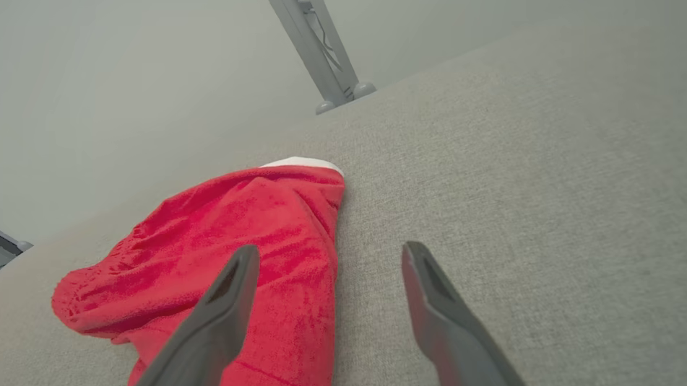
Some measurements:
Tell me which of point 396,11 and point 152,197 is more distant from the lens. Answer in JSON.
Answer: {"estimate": "point 396,11"}
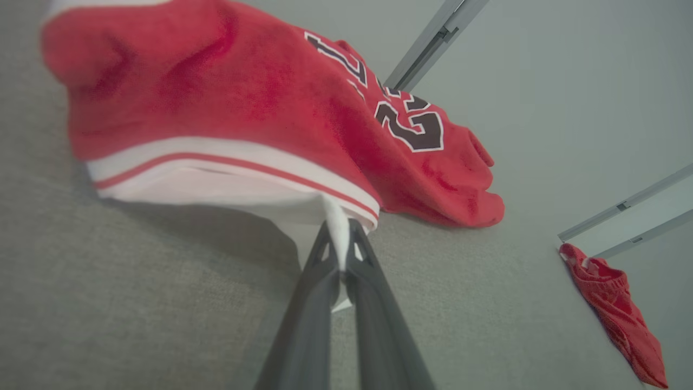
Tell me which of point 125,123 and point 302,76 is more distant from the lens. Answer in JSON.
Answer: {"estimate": "point 302,76"}
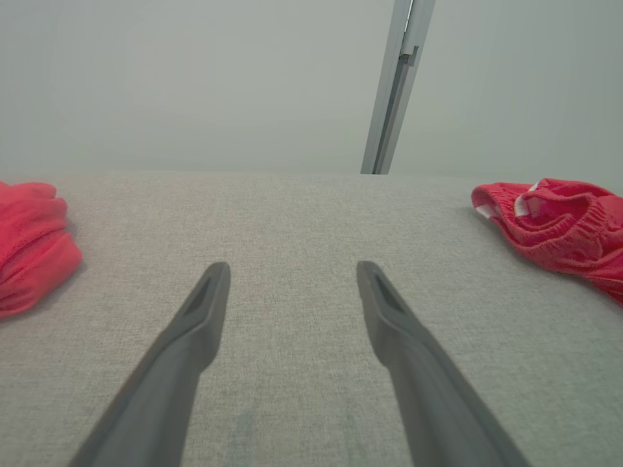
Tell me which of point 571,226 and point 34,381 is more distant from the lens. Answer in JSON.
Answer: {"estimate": "point 571,226"}
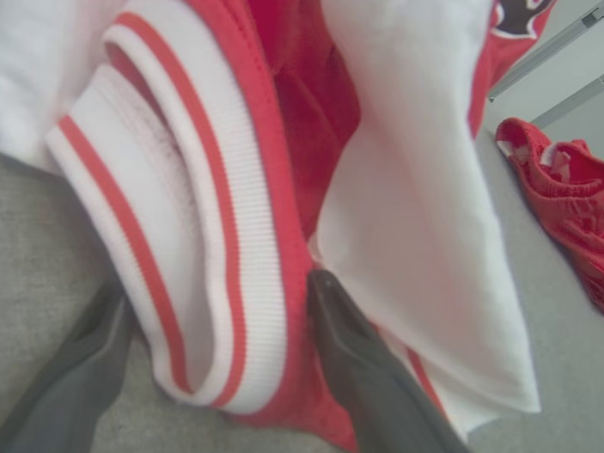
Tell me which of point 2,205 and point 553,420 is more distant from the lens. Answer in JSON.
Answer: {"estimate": "point 553,420"}
